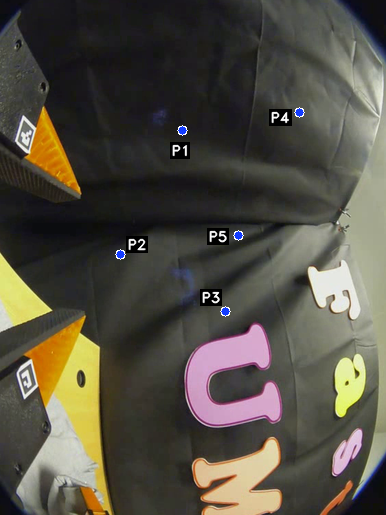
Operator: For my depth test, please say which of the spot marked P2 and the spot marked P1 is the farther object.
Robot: Seen from the camera, of the spot marked P2 and the spot marked P1 the further one is the spot marked P2.
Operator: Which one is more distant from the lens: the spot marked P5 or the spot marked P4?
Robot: Between the spot marked P5 and the spot marked P4, the object deeper in the scene is the spot marked P5.
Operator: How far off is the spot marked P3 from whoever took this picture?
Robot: Relative to the camera, the spot marked P3 sits at a depth of 69.6 cm.
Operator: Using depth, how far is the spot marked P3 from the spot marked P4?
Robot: The distance from the spot marked P3 to the spot marked P4 is 63.8 cm.
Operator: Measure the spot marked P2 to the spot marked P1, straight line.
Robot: The spot marked P2 and the spot marked P1 sit about 49.1 cm from each other.
